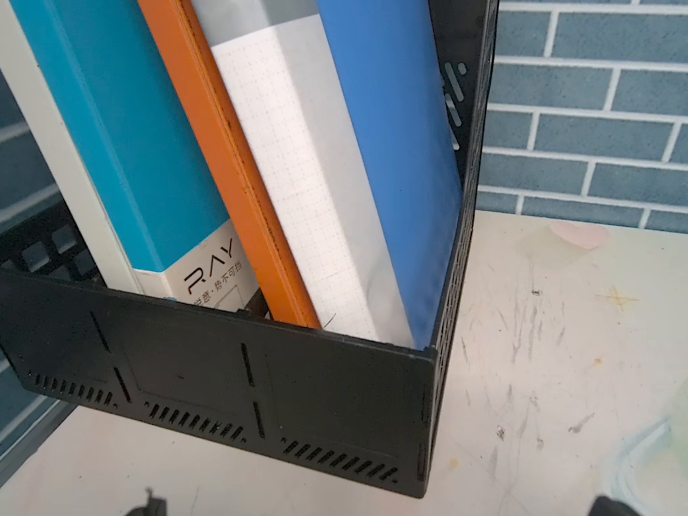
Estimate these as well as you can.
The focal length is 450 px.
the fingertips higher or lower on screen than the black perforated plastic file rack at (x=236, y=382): lower
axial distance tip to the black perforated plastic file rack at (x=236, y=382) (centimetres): 10.7
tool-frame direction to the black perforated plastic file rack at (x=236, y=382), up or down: down
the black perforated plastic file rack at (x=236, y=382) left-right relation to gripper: left
